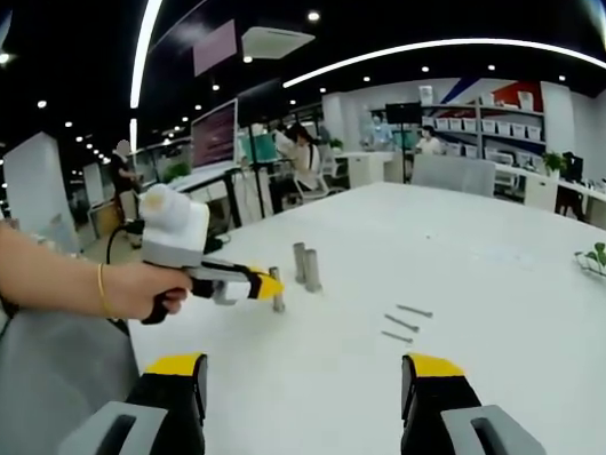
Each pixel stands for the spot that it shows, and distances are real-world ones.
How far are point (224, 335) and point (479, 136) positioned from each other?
5310 mm

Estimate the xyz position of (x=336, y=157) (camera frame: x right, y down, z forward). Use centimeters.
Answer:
(55.1, -115.6, 383.7)

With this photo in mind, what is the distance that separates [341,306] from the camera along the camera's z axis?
1.054ft

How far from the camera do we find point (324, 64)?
4.165m

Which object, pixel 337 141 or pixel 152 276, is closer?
pixel 152 276

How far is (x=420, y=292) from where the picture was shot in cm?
32.6

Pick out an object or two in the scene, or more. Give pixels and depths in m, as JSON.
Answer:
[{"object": "cotter pins", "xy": [404, 324], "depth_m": 0.268}]

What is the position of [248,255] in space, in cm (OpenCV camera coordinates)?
(-12.0, 6.1, 52.6)

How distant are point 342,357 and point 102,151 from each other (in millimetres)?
5994

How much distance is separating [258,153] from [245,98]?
0.549 m

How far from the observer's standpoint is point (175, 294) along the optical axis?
229 millimetres

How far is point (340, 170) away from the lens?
3.952 m

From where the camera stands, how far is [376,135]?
15.694 feet

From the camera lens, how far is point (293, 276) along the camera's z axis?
42.0 cm

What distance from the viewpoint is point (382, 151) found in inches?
179.27

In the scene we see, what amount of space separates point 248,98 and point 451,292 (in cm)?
214.5

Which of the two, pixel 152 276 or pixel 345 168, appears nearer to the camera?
pixel 152 276

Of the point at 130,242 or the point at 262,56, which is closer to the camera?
the point at 262,56
